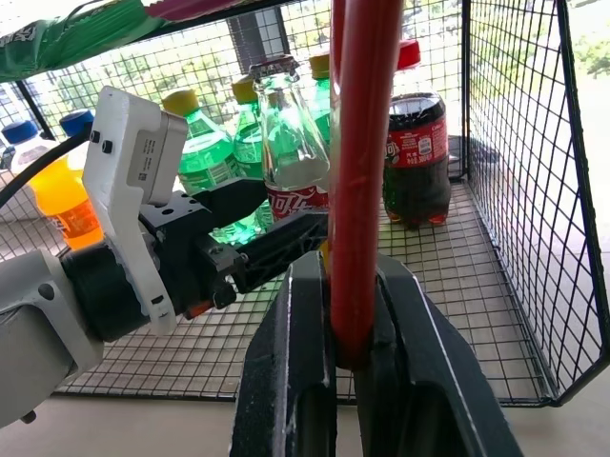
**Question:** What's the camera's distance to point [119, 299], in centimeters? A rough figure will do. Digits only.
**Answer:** 17

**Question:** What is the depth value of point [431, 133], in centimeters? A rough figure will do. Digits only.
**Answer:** 28

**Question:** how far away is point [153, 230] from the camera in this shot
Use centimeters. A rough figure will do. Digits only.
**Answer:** 17

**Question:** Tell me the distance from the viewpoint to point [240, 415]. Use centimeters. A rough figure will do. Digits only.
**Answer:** 6

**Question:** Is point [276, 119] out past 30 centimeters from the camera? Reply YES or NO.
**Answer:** NO

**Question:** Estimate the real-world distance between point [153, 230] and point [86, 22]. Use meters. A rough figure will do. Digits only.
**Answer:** 0.10

